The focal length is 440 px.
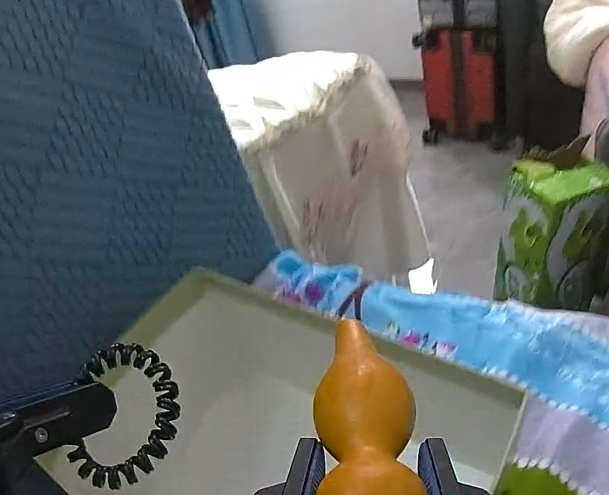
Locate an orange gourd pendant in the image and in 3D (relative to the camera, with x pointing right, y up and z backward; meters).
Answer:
(366, 434), at (0.015, -0.046, -0.101)

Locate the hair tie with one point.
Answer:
(149,426)

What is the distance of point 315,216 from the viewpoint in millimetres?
561

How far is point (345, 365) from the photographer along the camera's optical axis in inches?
4.82

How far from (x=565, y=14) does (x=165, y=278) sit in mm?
1082

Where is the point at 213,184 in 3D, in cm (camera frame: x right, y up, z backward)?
(-7.8, 5.5, -36.8)

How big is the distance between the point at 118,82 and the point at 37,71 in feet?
0.216

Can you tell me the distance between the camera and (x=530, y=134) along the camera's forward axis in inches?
49.95

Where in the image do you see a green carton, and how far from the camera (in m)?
(555, 234), 0.599 m

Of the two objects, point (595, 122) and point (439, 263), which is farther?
point (439, 263)

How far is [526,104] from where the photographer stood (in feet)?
3.918

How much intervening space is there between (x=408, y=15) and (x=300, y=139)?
5.674 feet

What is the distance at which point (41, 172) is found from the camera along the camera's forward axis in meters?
0.248

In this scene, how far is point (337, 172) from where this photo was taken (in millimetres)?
604

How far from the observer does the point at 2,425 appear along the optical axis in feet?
0.337

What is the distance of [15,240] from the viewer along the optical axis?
236mm

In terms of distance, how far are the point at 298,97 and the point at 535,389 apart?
0.440 meters

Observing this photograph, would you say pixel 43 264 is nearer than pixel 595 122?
Yes

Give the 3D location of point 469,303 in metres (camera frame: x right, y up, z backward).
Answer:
(0.141, -0.045, -0.356)

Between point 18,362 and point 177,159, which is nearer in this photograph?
point 18,362
